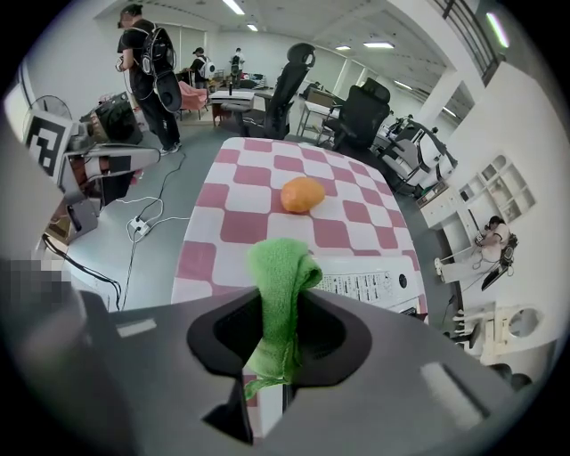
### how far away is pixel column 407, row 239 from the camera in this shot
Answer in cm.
Approximately 32 centimeters.

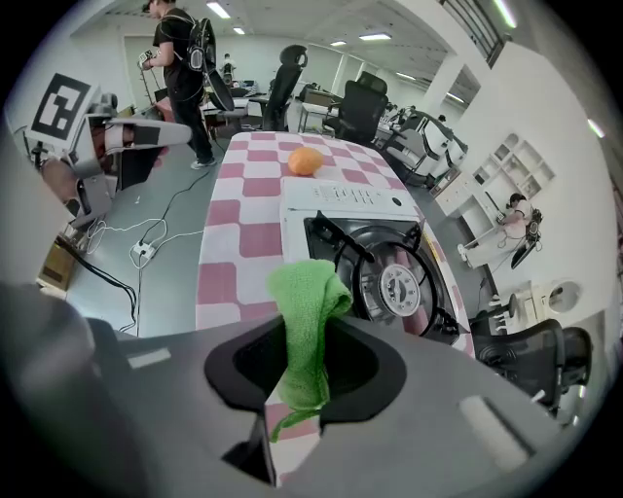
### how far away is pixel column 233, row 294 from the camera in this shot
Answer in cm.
Approximately 19 centimeters.

